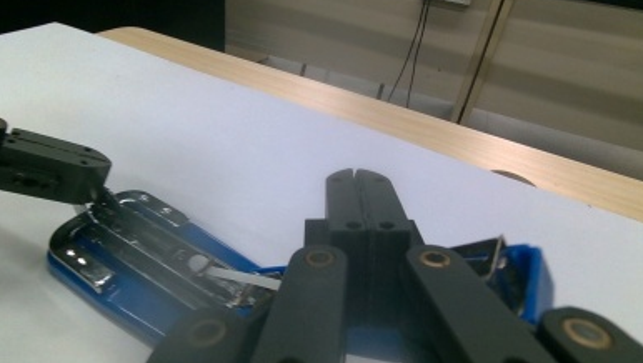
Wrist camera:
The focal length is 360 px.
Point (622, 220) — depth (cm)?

24

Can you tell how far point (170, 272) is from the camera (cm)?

15

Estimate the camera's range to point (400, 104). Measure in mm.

1429

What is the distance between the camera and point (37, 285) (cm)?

17

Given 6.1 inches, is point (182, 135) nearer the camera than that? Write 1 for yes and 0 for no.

0

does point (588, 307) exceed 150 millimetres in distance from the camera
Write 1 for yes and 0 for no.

1

